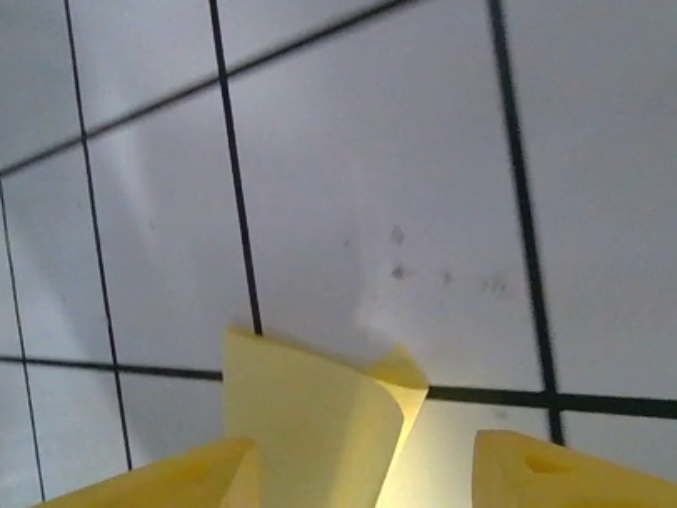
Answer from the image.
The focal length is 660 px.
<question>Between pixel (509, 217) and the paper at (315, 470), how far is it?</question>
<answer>Just about 103 millimetres.</answer>
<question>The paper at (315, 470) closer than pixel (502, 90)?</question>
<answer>no</answer>
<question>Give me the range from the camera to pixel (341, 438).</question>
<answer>Close to 196 millimetres.</answer>
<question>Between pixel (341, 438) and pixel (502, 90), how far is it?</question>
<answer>My estimate is 109 millimetres.</answer>
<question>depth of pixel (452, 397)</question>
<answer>Maybe 168 millimetres.</answer>
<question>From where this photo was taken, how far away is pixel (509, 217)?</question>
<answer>About 151 millimetres.</answer>
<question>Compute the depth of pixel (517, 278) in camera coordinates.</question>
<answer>It's 151 millimetres away.</answer>
